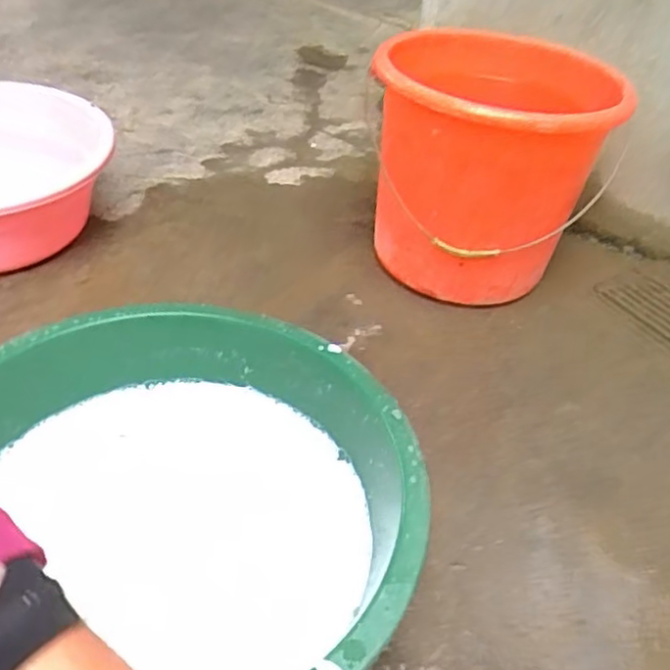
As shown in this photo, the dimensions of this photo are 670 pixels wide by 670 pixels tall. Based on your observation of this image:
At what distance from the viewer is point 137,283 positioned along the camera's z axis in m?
0.961

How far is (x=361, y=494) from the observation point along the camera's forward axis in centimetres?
65.1

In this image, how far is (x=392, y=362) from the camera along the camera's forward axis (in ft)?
2.800

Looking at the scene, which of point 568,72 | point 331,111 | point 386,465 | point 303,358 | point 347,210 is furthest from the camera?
point 331,111

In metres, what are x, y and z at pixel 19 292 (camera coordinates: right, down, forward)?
(-0.419, -0.057, 0.900)

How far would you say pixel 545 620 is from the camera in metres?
0.606

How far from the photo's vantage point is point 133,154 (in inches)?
48.75

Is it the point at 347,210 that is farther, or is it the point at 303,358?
the point at 347,210

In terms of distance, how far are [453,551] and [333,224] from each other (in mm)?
609

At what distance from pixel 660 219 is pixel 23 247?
101.5 cm

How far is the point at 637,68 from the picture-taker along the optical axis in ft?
3.610

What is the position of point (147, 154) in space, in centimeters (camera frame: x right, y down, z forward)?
(-34.7, -33.4, 125.4)

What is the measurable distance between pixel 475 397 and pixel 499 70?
56.4 centimetres

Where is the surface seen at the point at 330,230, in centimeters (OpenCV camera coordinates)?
(-0.7, -16.9, 109.6)

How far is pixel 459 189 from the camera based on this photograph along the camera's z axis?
0.848 metres

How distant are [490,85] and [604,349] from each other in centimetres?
45.9

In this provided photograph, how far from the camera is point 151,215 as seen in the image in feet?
3.520

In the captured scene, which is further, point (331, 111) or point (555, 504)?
point (331, 111)

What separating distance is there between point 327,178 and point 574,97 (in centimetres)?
45.0

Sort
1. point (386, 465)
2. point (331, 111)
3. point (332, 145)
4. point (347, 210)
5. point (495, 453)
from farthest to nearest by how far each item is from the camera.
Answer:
point (331, 111), point (332, 145), point (347, 210), point (495, 453), point (386, 465)

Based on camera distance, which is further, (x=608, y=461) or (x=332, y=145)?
(x=332, y=145)

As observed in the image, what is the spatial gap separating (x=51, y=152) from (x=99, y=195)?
15.2 cm

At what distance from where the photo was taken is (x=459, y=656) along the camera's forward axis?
1.882 ft
